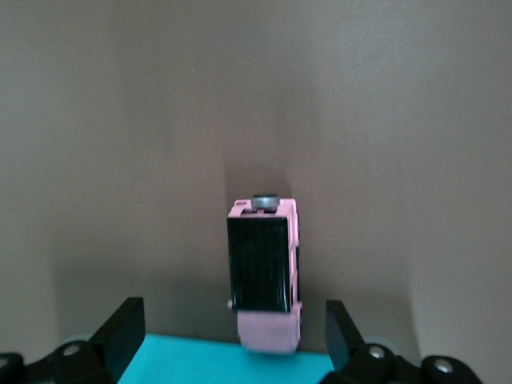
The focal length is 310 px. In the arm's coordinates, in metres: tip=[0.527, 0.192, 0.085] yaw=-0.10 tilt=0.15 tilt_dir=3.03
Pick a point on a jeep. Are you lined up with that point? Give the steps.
Jeep: at (264, 272)
Spot straight below the gripper: (245, 289)
Offset right in the image ~ 0.012 m
Offset up in the image ~ 0.011 m
Image right, in the arm's axes = (cos(yaw), sin(yaw)) = (cos(-0.10), sin(-0.10)) = (0.995, -0.100)
Image up, in the arm's axes = (-sin(yaw), cos(yaw)) = (0.100, 0.995)
Move = offset right * image right + offset up * image up = 0.012 * (0.995, -0.100) + 0.011 * (0.100, 0.995) = (0.013, 0.010) m
Goal = tip + move = (0.527, 0.192) + (0.013, 0.010) = (0.540, 0.202) m
Distance to move = sqrt(0.013**2 + 0.010**2) = 0.016 m
Lined up (within 0.02 m)? 0.016 < 0.02, so yes
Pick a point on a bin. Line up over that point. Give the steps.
Bin: at (199, 361)
Spot straight below the gripper: (245, 289)
Offset right in the image ~ -0.041 m
Offset up in the image ~ -0.071 m
Image right, in the arm's axes = (cos(yaw), sin(yaw)) = (cos(-0.10), sin(-0.10)) = (0.995, -0.100)
Image up, in the arm's axes = (-sin(yaw), cos(yaw)) = (0.100, 0.995)
Move = offset right * image right + offset up * image up = -0.041 * (0.995, -0.100) + (-0.071) * (0.100, 0.995) = (-0.048, -0.067) m
Goal = tip + move = (0.527, 0.192) + (-0.048, -0.067) = (0.479, 0.125) m
Distance to move = sqrt((-0.048)**2 + (-0.067)**2) = 0.082 m
Lined up already (within 0.02 m)? 0.082 >= 0.02, so no
